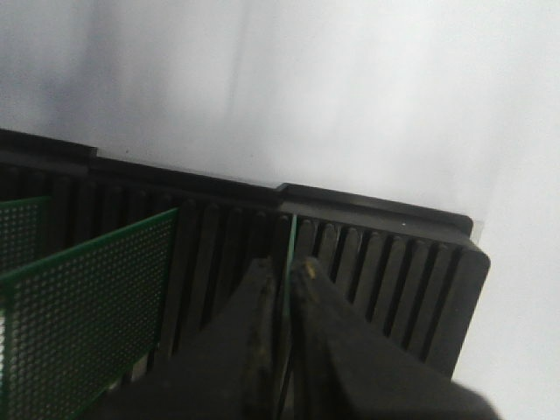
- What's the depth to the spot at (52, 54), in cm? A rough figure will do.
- 19 cm.
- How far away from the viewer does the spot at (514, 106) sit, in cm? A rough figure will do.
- 20 cm.
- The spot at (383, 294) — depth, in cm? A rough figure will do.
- 18 cm.
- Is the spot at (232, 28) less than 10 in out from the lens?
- Yes.
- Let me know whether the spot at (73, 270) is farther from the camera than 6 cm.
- Yes.
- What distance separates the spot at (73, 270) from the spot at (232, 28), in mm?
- 124 mm.
